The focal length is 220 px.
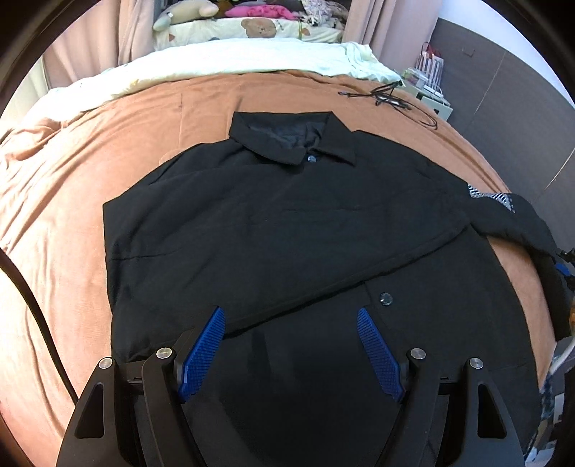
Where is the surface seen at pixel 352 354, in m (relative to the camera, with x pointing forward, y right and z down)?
(0.154, 0.050, 0.084)

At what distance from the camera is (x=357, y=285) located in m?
0.186

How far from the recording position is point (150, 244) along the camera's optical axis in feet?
0.557

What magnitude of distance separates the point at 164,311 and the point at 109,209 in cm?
15.1

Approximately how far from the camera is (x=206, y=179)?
0.716 feet

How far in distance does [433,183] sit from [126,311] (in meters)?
0.405

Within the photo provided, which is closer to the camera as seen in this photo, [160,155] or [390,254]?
[390,254]

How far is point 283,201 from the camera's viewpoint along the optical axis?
0.217 m

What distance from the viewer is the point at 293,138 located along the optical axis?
29.5 cm

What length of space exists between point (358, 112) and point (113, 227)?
1.634ft

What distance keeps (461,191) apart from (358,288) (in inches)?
12.37

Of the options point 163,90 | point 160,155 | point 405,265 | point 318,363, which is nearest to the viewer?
point 318,363

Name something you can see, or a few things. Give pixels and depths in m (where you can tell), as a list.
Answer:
- orange bedspread (65,201)
- black jacket (273,223): 0.201 m

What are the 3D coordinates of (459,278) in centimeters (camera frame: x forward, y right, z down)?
(19.7, 19.7, 3.5)

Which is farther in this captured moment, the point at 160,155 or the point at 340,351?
the point at 160,155

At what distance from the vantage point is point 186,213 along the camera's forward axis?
0.635 ft

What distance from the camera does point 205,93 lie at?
1.238 feet

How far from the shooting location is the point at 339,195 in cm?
23.3
